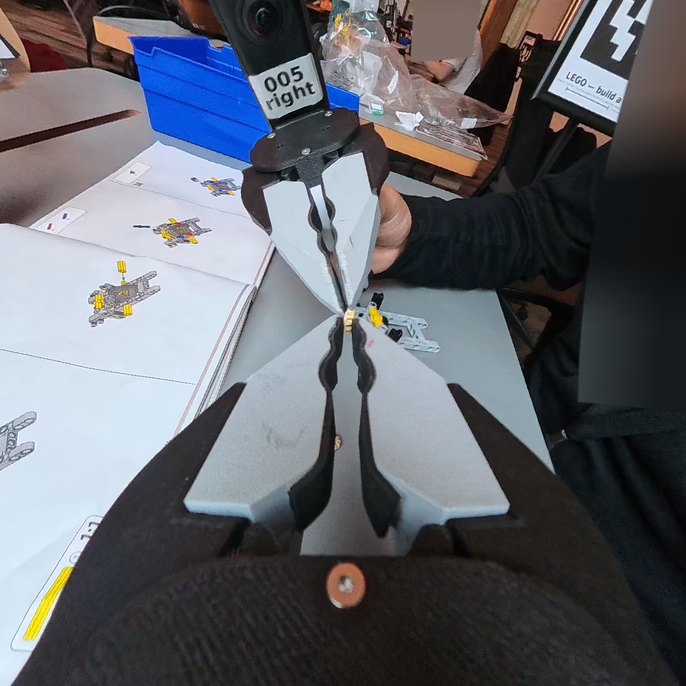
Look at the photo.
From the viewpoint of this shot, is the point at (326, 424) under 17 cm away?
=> Yes.
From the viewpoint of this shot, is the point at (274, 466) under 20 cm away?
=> Yes.
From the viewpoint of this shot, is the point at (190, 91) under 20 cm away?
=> No.
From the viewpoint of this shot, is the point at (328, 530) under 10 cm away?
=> No.
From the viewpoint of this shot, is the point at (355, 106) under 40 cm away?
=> No.
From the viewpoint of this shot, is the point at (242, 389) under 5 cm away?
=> No.
